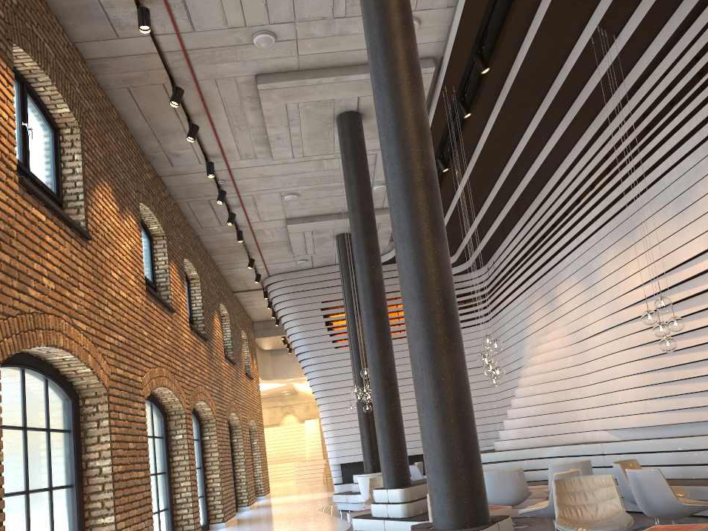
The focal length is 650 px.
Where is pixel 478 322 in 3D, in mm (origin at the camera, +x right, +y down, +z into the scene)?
(3143, 1435, 16453)

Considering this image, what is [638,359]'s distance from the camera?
29.1ft

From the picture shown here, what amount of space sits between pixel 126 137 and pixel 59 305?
4034 millimetres

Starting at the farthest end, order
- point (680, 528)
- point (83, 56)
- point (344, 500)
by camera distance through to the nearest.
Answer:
point (344, 500) → point (83, 56) → point (680, 528)

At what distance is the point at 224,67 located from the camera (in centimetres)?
846

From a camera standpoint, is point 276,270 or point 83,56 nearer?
point 83,56

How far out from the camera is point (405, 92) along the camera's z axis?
15.6ft

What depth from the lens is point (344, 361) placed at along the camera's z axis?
56.4 feet

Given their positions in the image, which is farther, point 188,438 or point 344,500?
point 344,500

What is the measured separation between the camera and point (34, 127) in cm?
688

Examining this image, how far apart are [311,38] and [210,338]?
7.83 metres

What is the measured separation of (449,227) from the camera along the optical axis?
14.5 m

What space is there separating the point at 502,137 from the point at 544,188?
173cm

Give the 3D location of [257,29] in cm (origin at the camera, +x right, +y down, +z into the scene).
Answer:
(-111, -271, 784)

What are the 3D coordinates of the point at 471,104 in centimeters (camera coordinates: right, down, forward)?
(176, -238, 1005)

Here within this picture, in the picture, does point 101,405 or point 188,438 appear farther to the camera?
point 188,438

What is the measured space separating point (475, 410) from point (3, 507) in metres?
13.1

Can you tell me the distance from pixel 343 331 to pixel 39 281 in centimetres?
1193

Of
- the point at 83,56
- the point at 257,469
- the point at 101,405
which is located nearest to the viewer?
the point at 101,405

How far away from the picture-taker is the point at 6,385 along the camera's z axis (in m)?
5.59

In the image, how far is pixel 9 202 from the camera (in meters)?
5.37

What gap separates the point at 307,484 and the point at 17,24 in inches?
927

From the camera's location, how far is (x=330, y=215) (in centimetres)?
1389
